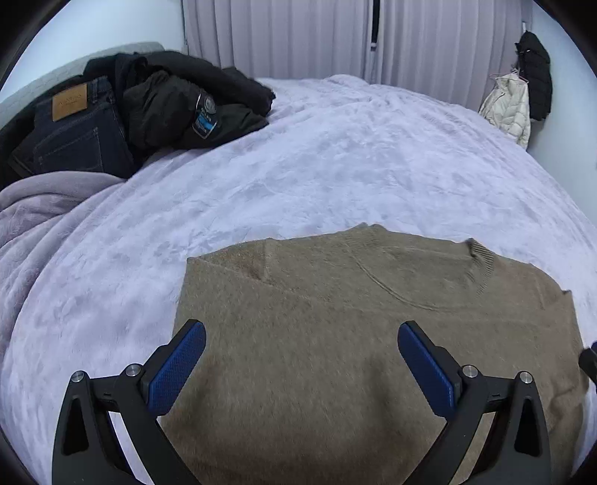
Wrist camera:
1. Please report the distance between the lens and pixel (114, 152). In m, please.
It's about 0.312 metres away.
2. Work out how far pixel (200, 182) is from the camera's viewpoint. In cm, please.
Around 31.5 centimetres.
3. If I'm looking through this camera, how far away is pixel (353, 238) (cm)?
It's 21.5 centimetres away.
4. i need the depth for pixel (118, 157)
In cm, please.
32.2 centimetres, roughly.
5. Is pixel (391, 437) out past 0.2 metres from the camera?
nope
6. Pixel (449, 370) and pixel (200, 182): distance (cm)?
Roughly 35.8 centimetres in a straight line.
